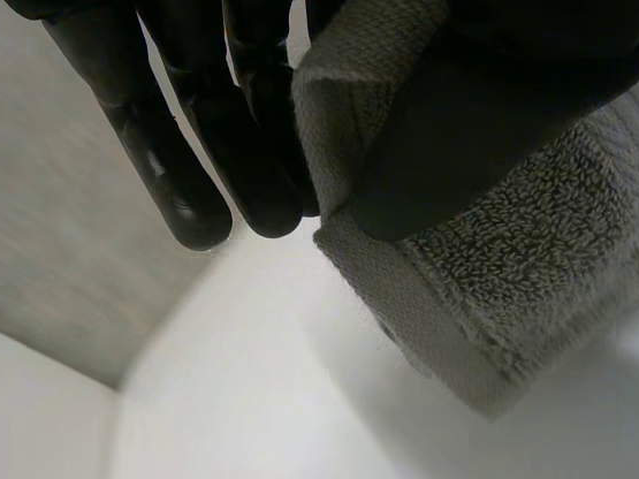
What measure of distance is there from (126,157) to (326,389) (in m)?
0.393

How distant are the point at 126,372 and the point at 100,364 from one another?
34 millimetres

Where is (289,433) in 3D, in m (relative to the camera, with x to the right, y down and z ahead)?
(-0.020, 0.132, 0.306)

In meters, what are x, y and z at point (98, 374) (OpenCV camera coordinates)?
(-0.292, 0.179, 0.595)

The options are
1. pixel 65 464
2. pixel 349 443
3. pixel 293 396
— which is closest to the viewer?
pixel 349 443

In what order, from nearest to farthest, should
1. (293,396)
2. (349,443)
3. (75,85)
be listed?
(349,443) < (293,396) < (75,85)

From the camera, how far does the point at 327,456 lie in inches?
10.69

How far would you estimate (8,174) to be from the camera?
1.675ft

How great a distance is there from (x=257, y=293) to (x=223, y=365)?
0.083 metres

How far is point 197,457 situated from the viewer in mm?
361

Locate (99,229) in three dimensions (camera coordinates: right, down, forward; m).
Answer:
(-0.271, -0.012, 0.557)

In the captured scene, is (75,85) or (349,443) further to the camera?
(75,85)

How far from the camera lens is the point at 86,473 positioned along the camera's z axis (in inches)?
17.24

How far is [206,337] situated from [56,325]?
0.221 meters

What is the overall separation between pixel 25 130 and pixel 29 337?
25.2 centimetres

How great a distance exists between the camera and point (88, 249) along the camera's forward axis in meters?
0.558

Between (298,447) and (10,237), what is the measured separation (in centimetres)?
44.1

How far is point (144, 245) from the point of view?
22.79 inches

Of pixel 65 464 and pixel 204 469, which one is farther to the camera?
pixel 65 464

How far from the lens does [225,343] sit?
1.494 ft

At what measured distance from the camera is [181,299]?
1.997 feet

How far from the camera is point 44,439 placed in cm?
44.1

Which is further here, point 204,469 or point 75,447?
point 75,447
